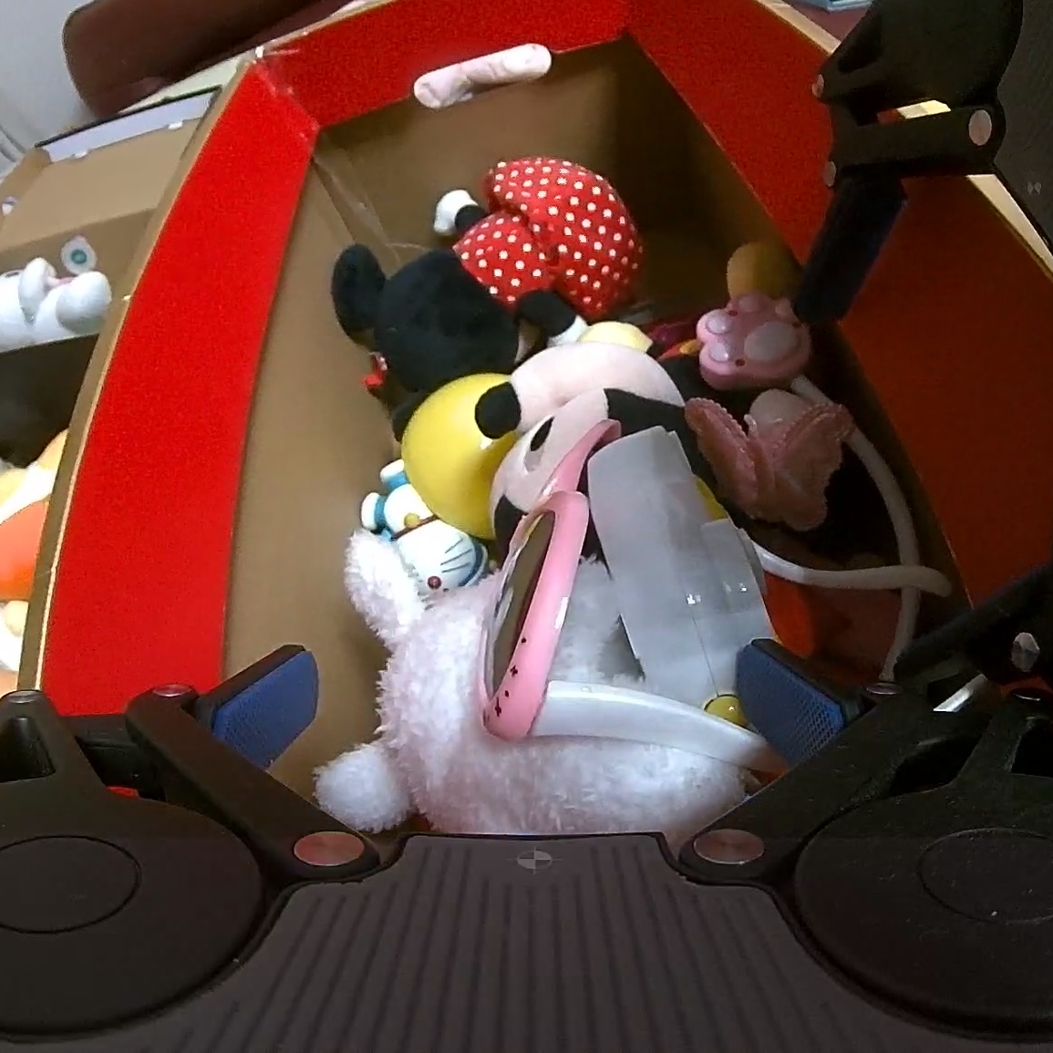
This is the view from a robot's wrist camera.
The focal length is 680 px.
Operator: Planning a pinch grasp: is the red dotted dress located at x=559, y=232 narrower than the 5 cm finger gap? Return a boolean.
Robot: False
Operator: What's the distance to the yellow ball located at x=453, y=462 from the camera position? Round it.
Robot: 36 cm
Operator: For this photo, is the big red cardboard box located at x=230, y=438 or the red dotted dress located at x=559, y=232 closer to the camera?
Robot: The big red cardboard box
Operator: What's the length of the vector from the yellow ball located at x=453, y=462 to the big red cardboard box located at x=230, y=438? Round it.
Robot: 13 cm
